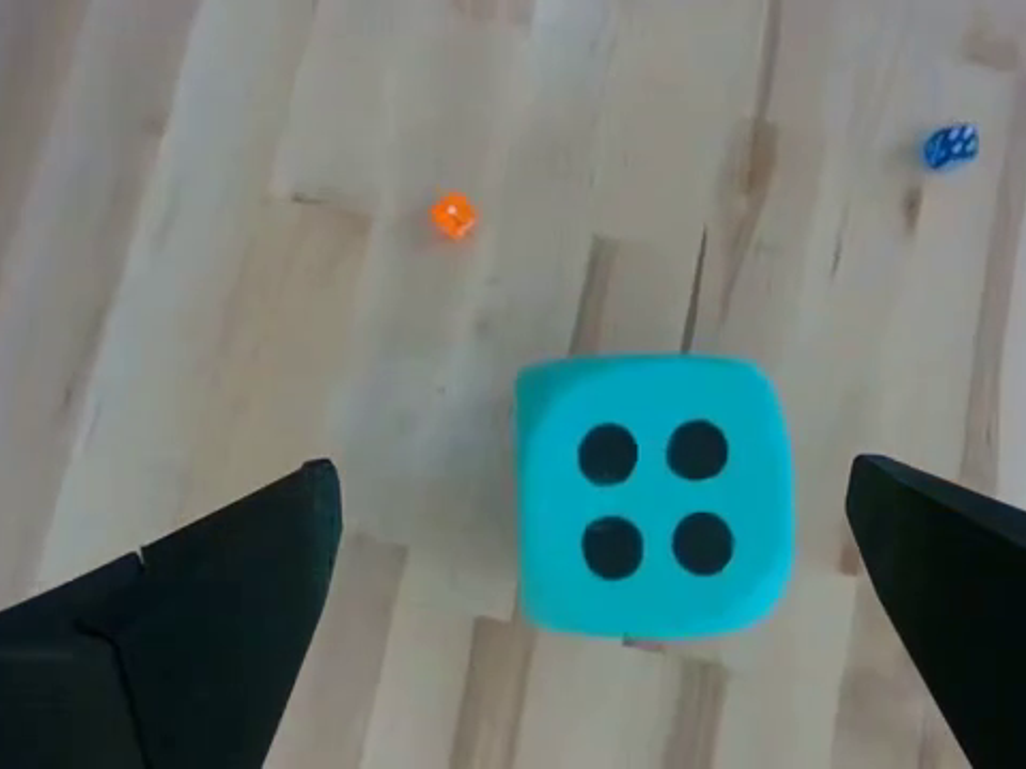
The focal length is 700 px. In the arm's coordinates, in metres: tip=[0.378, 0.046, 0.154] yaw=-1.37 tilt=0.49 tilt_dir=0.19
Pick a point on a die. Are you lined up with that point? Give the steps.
Die: pixel (653, 438)
Spot straight below the gripper: (586, 489)
Error right in the image ≈ 0.019 m
Error up in the image ≈ 0.013 m
Image right, in the arm's axes = (cos(yaw), sin(yaw)) = (cos(-1.37), sin(-1.37)) = (0.199, -0.980)
Image up, in the arm's axes = (-sin(yaw), cos(yaw)) = (0.980, 0.199)
Move = error right · image right + error up · image up = 0.019 · (0.199, -0.980) + 0.013 · (0.980, 0.199) = (0.017, -0.016) m
Goal = tip + move = (0.378, 0.046) + (0.017, -0.016) = (0.395, 0.030) m
Length of the move = √(0.017² + (-0.016)²) = 0.023 m
Lined up (within 0.02 m)? 0.023 ≥ 0.02, so no
